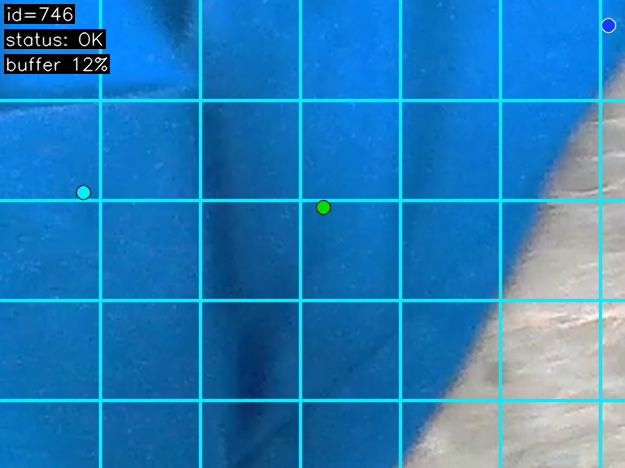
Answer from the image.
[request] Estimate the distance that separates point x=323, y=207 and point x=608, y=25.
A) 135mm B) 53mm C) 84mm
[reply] C)
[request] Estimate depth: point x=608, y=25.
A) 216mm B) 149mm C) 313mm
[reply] A)
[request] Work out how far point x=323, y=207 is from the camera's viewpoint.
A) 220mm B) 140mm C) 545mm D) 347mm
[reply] A)
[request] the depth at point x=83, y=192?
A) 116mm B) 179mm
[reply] B)
